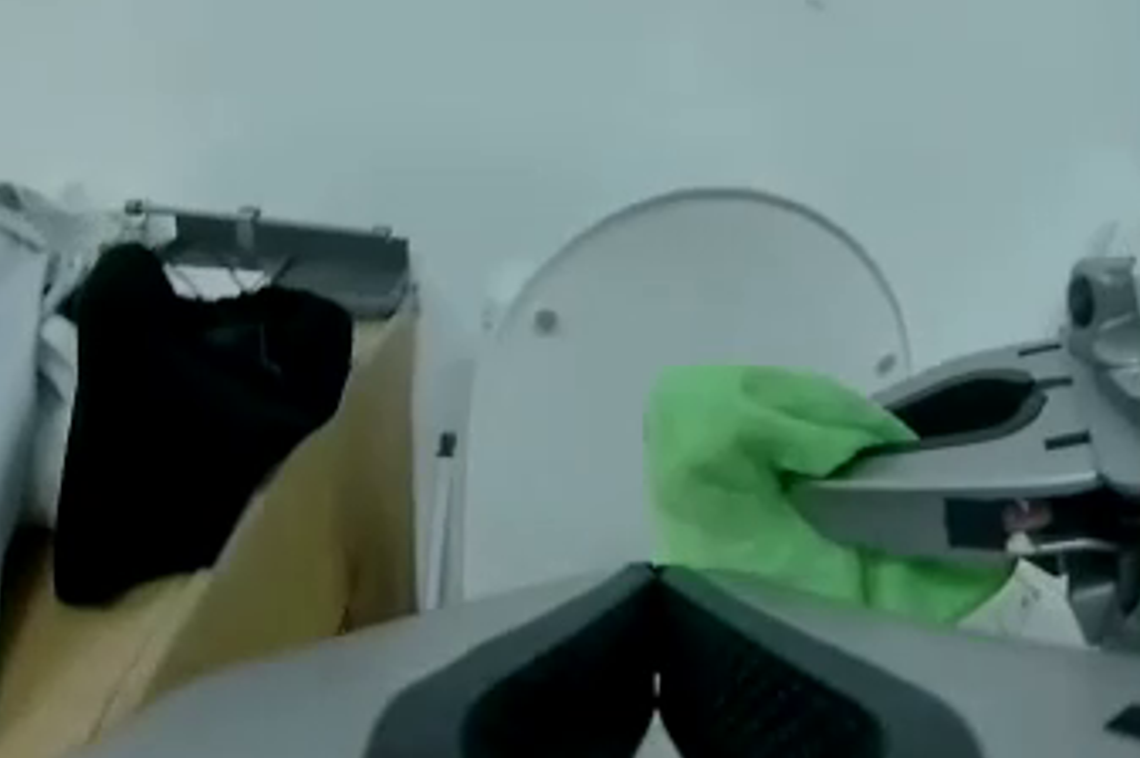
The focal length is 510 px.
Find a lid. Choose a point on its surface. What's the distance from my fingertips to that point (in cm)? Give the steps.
Where the fingertips would meet: at (675, 550), depth: about 11.0 cm
Lid: at (644, 329), depth: about 34.5 cm
Forward = object depth - fingertip depth = 34.5 - 11.0 = 23.5 cm
Right of the fingertips: about -0.6 cm
Down from the fingertips: about -4.4 cm
Total distance = sqrt(forward^2 + right^2 + down^2) = sqrt(23.5^2 + (-0.6)^2 + (-4.4)^2) = 23.9 cm
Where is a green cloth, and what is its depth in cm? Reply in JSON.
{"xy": [739, 461], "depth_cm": 16.7}
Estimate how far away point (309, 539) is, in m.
0.276
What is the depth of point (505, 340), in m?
0.328
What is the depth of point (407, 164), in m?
0.498
